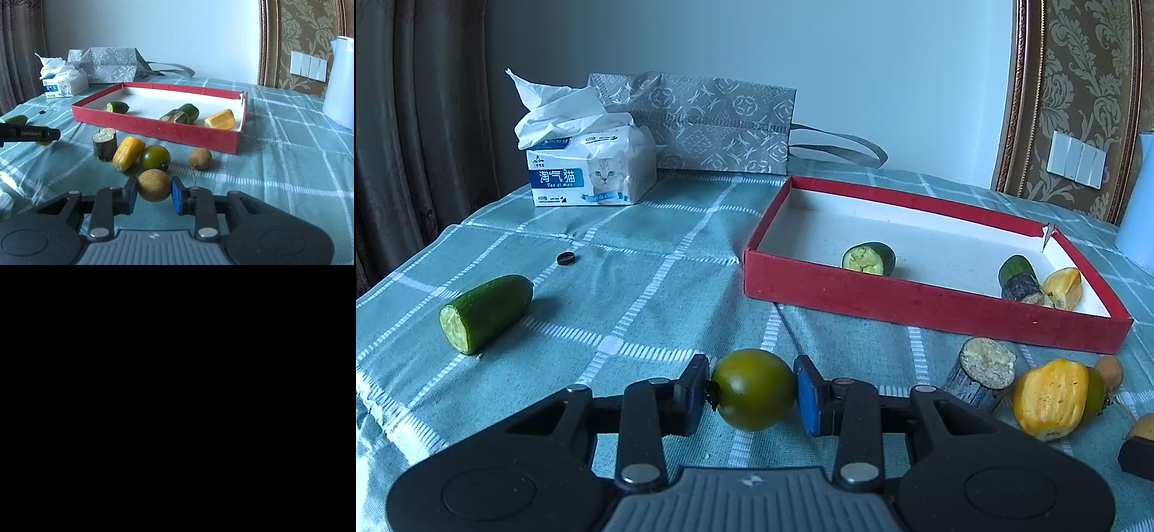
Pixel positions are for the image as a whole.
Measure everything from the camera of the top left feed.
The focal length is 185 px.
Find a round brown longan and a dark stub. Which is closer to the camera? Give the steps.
Round brown longan: pixel (154, 185), depth ≈ 12.3 cm
Dark stub: pixel (105, 143), depth ≈ 23.3 cm
Comparison: 12.3 < 23.3
Closer to the camera: round brown longan
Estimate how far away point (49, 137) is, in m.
0.21
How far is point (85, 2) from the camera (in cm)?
78.2
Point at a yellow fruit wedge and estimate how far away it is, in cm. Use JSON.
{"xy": [220, 119], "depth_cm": 28.1}
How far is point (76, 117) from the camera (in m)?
0.35
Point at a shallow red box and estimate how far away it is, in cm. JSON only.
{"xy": [160, 128], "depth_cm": 26.4}
